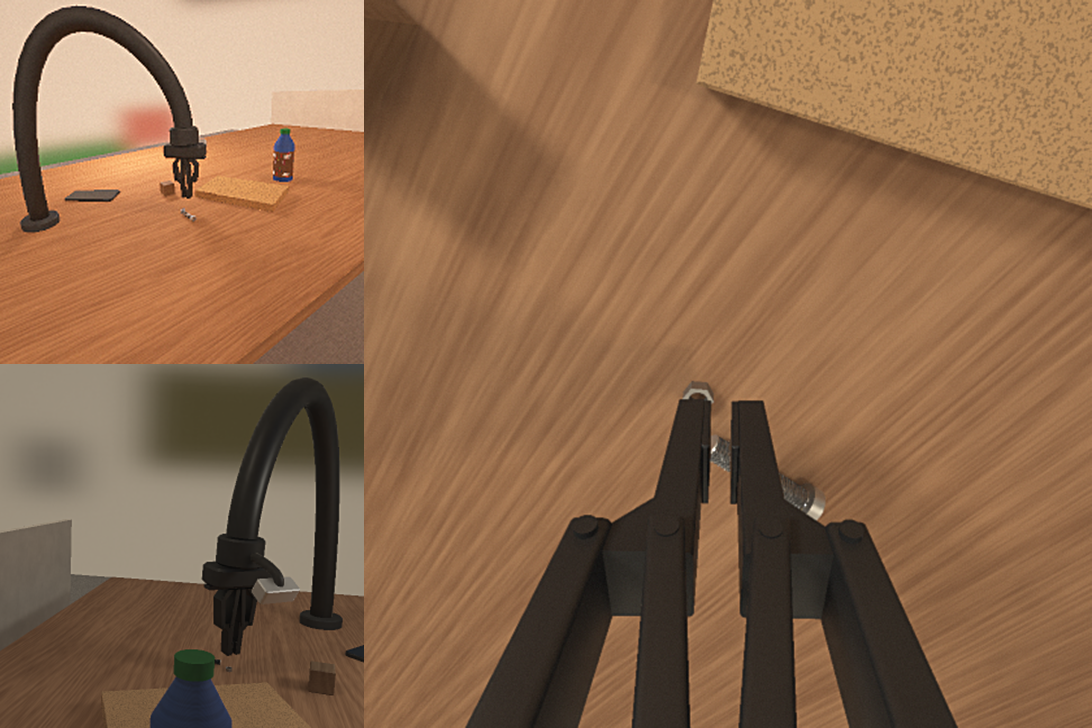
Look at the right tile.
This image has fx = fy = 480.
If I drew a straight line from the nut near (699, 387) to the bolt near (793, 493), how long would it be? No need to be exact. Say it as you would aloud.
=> six centimetres
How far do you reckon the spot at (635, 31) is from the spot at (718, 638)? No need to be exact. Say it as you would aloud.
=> twenty-seven centimetres
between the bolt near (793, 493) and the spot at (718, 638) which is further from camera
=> the spot at (718, 638)
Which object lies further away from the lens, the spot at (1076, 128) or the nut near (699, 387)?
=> the nut near (699, 387)
